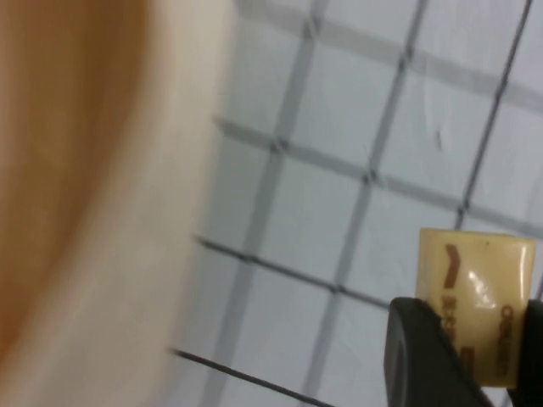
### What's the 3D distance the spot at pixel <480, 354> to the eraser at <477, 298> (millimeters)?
11 mm

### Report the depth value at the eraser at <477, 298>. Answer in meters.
0.103 m

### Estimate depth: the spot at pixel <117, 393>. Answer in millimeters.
238 mm

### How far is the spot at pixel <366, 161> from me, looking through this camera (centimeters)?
24.6 cm

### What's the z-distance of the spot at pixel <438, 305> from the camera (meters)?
0.104 m

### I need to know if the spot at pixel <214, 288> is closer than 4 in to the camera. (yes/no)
No

